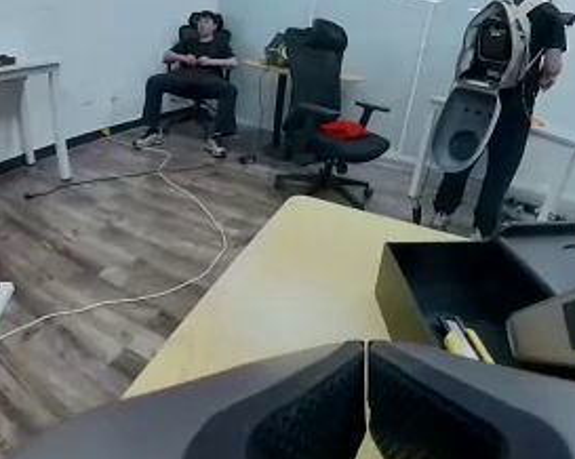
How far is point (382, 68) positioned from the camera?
2.418 meters

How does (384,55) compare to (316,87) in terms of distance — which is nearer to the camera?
(316,87)

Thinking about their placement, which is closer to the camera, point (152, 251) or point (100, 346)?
point (100, 346)

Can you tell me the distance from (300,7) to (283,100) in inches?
35.93

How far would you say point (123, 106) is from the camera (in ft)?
8.468

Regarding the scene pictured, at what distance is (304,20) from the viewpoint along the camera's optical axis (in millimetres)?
2488

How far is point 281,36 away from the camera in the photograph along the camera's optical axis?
6.596ft

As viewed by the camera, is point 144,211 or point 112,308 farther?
point 144,211

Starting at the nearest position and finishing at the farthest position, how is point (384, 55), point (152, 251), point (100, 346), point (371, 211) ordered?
point (100, 346) < point (152, 251) < point (371, 211) < point (384, 55)

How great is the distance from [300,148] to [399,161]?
56.29 inches

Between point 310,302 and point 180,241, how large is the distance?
4.378 feet

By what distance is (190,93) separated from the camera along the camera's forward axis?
2380 millimetres

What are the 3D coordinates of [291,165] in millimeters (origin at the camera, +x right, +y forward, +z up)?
(22, 2324, 470)

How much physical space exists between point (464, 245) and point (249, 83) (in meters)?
3.126

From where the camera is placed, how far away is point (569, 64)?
1711 millimetres

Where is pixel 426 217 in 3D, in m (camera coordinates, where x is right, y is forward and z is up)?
(0.834, 1.799, 0.059)

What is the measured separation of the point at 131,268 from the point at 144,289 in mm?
144

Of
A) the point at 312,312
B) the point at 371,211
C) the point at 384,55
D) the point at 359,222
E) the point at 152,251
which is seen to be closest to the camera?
the point at 312,312

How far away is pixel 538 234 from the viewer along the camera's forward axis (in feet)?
0.735

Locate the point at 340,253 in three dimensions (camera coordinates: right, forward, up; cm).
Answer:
(4.9, 30.2, -2.4)

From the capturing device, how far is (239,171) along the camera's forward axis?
2184 millimetres

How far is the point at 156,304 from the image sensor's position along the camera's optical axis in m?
1.163

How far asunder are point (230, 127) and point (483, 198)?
6.075ft
